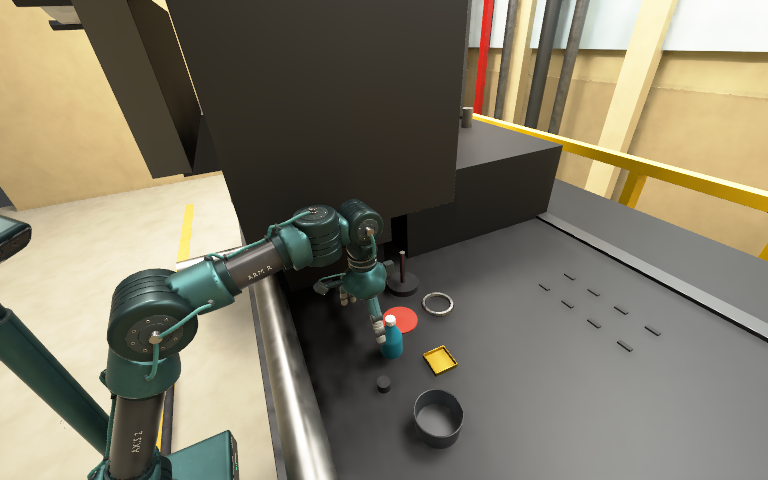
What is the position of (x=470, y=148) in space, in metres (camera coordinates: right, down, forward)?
(0.397, -0.420, 1.483)

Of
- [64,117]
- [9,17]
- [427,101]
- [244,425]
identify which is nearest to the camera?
[427,101]

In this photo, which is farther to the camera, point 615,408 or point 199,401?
point 199,401

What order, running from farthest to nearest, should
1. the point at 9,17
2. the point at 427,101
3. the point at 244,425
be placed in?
1. the point at 9,17
2. the point at 244,425
3. the point at 427,101

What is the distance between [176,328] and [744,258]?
191.6cm

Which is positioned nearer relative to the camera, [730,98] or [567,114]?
[730,98]

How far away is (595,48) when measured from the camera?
3.31 m

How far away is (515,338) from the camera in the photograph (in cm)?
101.3

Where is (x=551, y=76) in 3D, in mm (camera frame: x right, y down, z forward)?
(2039, -1990, 3937)

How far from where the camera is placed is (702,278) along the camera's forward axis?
3.940ft

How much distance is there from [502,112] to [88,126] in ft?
17.94

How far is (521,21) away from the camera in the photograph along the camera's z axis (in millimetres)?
3911

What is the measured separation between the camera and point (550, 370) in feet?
3.00

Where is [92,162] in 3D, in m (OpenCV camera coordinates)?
(-3.922, -1.043, 4.352)

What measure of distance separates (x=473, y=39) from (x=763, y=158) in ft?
12.03

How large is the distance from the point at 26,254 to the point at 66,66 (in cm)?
225.5

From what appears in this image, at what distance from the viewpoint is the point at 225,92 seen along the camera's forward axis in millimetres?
546

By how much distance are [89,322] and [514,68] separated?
5.15 metres

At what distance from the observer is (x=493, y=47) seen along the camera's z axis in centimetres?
450.6

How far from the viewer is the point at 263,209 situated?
669mm

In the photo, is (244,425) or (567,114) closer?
(244,425)

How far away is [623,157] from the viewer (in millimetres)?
2024

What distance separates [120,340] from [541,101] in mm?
4503
